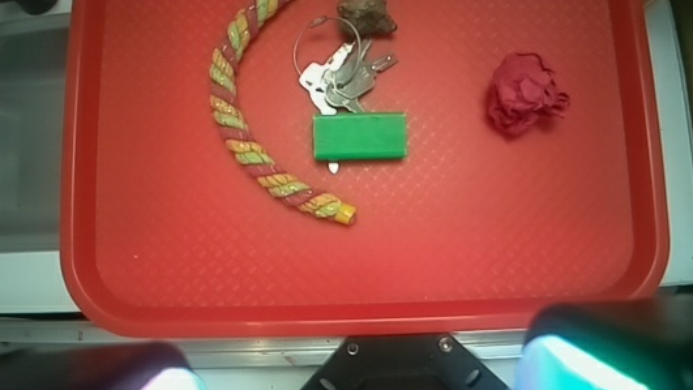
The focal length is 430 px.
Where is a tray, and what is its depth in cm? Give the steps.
Position in the image: (363, 303)
Opposite edges: (66, 127), (654, 112)
Size in pixels = sqrt((654 - 66)**2 + (127 - 112)**2) = 588 px
Actual size ~ 41.4 cm
Depth = focal length * actual size / size in pixels = 430 * 41.4 / 588 = 30.3 cm
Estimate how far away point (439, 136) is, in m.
0.303
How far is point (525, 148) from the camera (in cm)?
30.3
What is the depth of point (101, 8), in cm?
30.5
